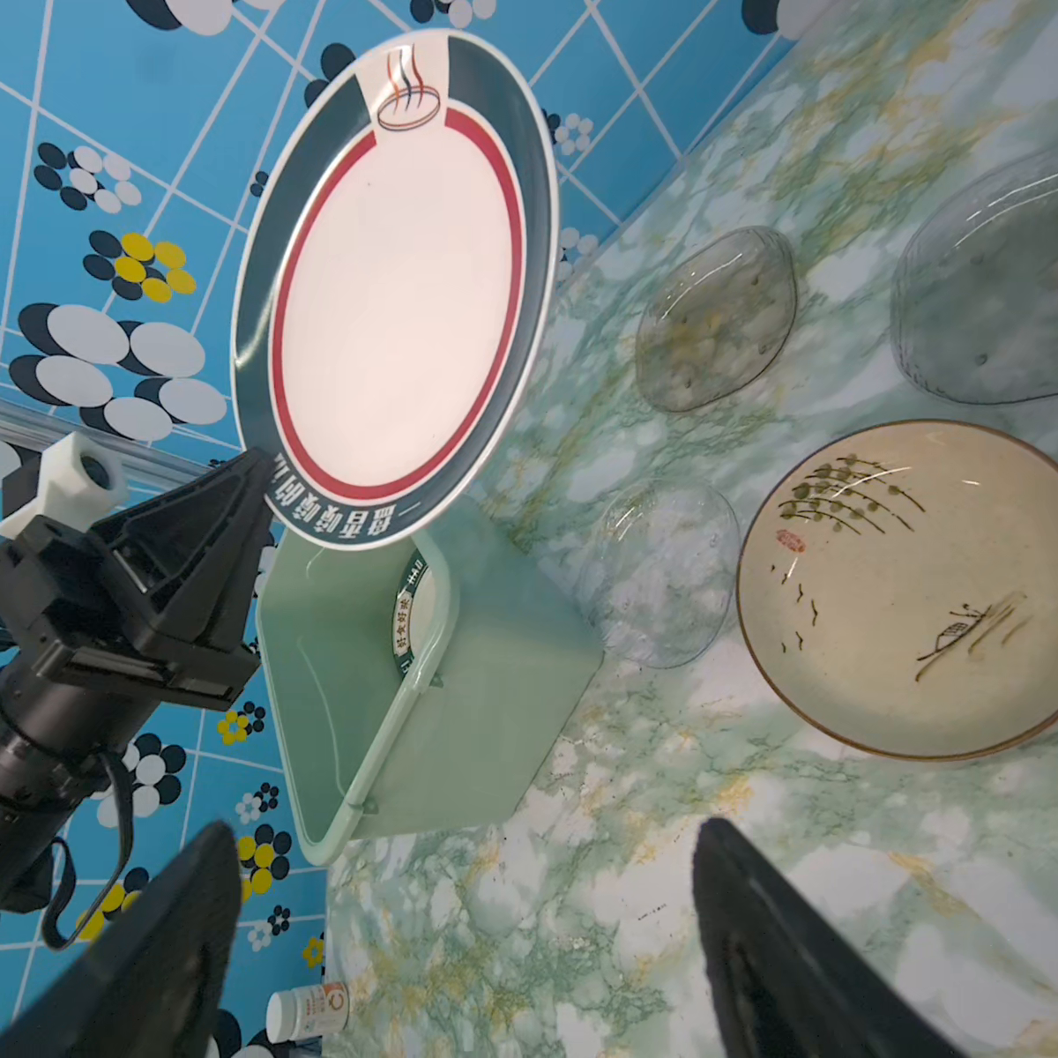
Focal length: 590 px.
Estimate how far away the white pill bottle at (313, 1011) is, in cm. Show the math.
Physical size ≈ 9.4 cm
Edges: (266, 1021), (350, 1005)
Size in the image = √((350 − 266)² + (1021 − 1005)²) = 86 px
Distance = focal length × physical size ÷ size in the image = 590 × 9.4 ÷ 86 = 64.5 cm
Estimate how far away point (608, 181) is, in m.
0.639
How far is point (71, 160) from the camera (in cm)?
59.4
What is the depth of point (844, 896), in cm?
33.0
